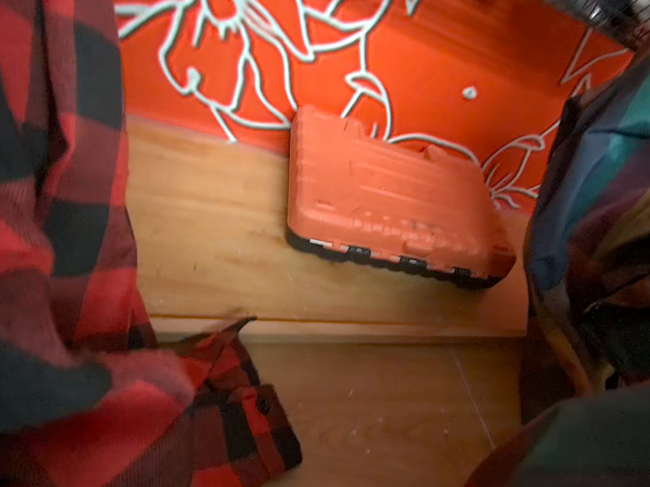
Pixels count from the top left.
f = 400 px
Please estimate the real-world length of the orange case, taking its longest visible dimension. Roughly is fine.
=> approx. 27 cm
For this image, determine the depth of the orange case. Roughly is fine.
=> approx. 44 cm
